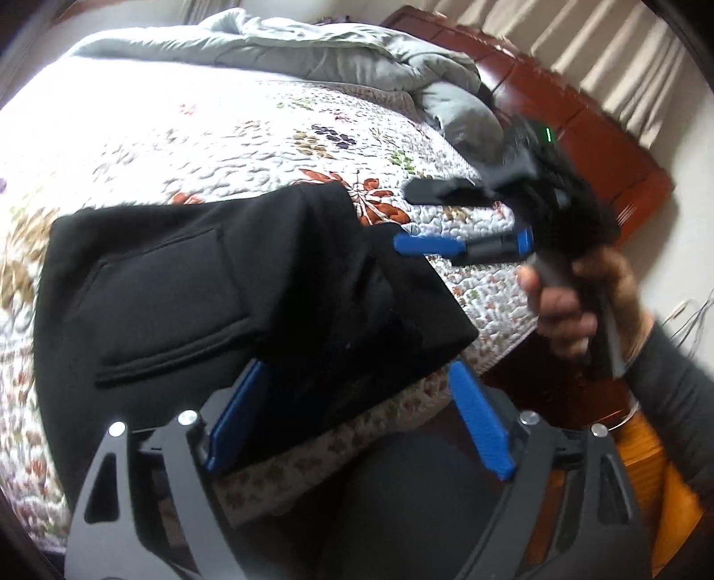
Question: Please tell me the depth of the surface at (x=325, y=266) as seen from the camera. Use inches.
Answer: The camera is 6.5 in from the surface at (x=325, y=266).

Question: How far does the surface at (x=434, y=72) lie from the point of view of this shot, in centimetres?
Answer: About 71.0 cm from the camera.

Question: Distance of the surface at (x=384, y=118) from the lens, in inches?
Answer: 24.9 in, roughly.

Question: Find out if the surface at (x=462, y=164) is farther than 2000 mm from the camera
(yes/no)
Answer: No

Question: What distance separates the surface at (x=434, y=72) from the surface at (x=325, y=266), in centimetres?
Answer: About 98.4 cm, straight-line.

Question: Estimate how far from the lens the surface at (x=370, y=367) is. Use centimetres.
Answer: I'd estimate 18.2 cm.

